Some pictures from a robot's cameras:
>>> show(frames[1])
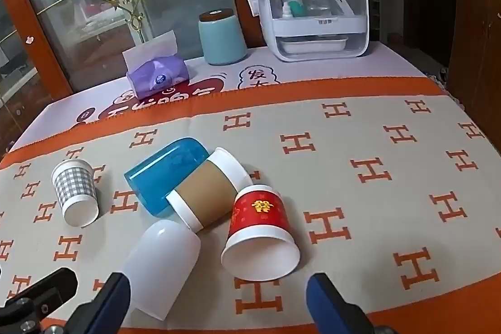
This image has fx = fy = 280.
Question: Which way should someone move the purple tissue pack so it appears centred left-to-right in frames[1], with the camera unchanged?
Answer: right

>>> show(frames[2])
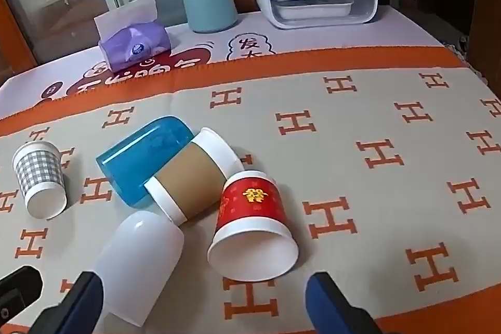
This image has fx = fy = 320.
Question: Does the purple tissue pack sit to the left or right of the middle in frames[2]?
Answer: left

